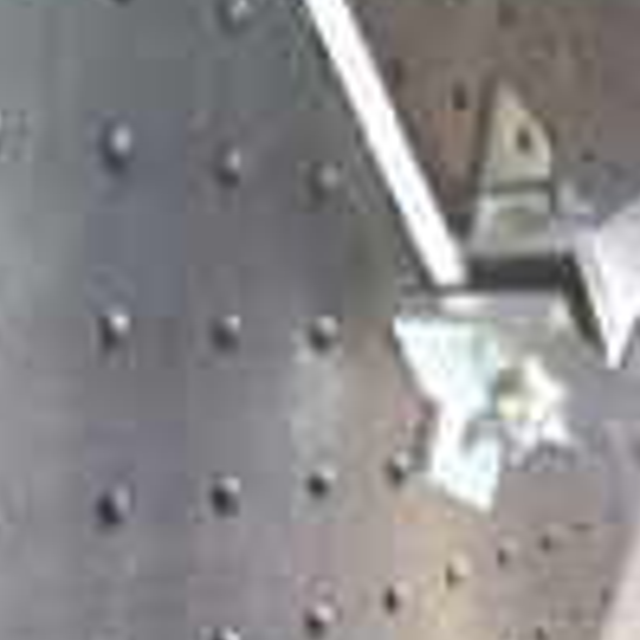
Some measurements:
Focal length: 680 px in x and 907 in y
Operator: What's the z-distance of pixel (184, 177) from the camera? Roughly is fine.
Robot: about 0.13m
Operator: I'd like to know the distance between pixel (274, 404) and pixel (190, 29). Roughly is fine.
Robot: about 0.06m
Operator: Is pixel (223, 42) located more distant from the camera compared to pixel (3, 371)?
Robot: yes
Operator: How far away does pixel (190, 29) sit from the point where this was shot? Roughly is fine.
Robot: about 0.13m
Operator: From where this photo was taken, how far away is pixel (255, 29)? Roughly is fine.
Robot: about 0.14m
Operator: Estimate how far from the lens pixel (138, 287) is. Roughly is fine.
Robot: about 0.12m
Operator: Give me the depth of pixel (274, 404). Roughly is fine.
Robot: about 0.14m
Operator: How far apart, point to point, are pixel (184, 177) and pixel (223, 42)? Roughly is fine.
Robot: about 0.02m
